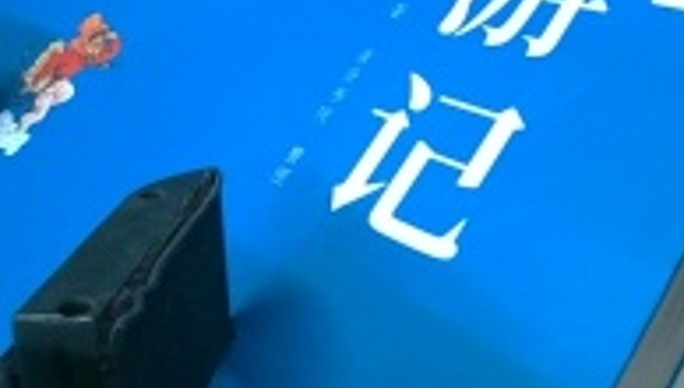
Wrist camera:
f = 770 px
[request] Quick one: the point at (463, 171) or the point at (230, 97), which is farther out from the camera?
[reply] the point at (230, 97)
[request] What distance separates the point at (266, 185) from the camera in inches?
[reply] 4.0 inches
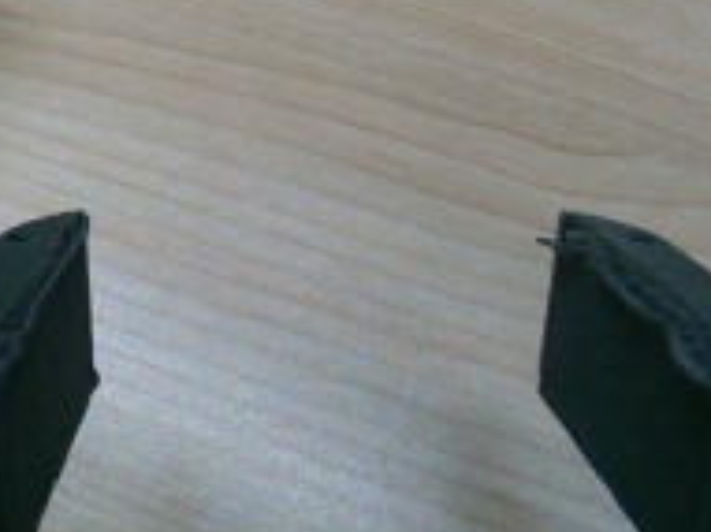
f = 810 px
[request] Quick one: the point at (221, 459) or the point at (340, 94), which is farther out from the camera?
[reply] the point at (340, 94)
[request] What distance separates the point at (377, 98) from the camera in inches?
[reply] 6.5 inches
